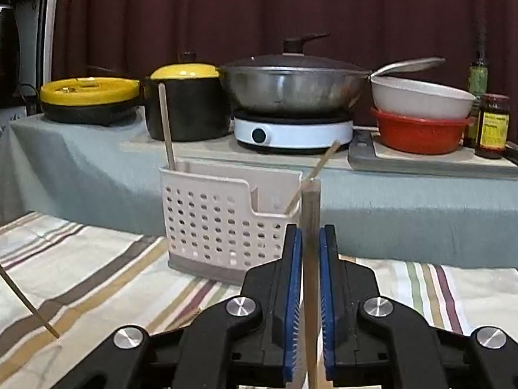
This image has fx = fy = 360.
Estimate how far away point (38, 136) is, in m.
0.713
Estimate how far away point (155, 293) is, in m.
0.404
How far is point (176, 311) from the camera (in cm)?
37.4
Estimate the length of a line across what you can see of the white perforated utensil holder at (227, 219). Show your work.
Actual size: about 15.7 cm
Edge pixels: (220, 280), (232, 165)
Size in pixels = sqrt((232 - 220)^2 + (280 - 165)^2) = 116 px
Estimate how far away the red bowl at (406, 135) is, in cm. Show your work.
Actual size: about 16.9 cm
Edge pixels: (378, 129), (461, 138)
Size in pixels = sqrt((461 - 378)^2 + (138 - 129)^2) = 83 px
Depth = focal length * actual size / size in pixels = 360 * 16.9 / 83 = 73.3 cm
